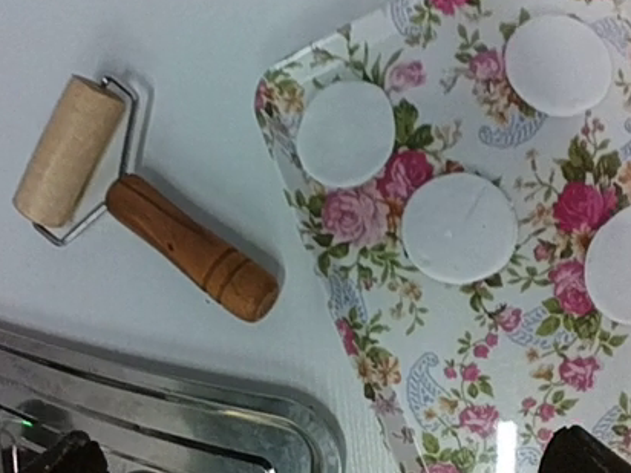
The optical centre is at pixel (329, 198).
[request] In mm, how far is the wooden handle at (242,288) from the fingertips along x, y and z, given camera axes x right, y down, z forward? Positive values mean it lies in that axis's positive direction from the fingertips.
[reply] [-45, -7, 162]
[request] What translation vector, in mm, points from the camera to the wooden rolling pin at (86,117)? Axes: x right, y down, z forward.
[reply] [-147, -50, 296]
